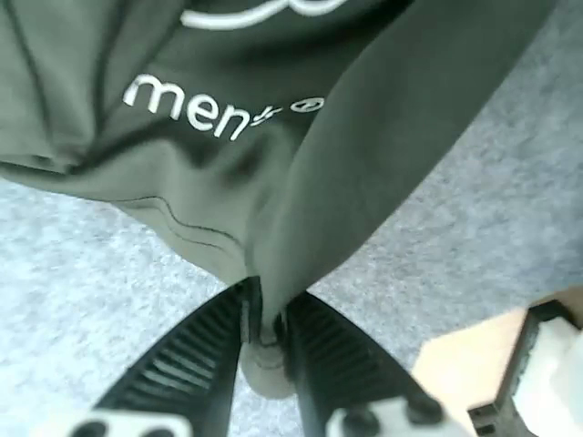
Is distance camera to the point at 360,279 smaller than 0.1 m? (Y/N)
N

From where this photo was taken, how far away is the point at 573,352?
17.8 cm

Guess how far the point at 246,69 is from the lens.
13.7 cm

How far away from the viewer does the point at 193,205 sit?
15.4 cm

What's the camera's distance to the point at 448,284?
18.7 cm

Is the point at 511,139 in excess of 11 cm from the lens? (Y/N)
Y

